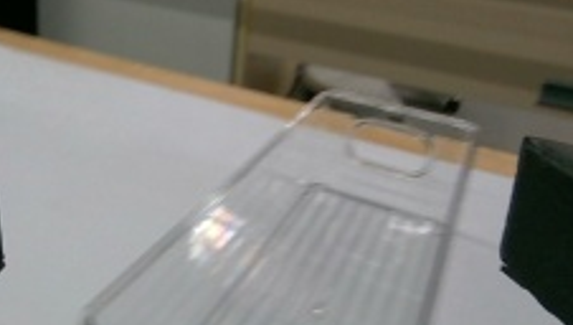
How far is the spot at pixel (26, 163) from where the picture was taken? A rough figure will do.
approximately 0.38 m
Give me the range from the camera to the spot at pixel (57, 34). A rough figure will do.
approximately 1.82 m
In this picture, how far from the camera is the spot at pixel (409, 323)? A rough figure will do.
approximately 0.30 m
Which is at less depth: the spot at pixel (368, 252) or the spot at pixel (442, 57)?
the spot at pixel (368, 252)
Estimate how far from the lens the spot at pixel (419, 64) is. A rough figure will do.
approximately 1.51 m
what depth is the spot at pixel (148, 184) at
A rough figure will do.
approximately 0.38 m
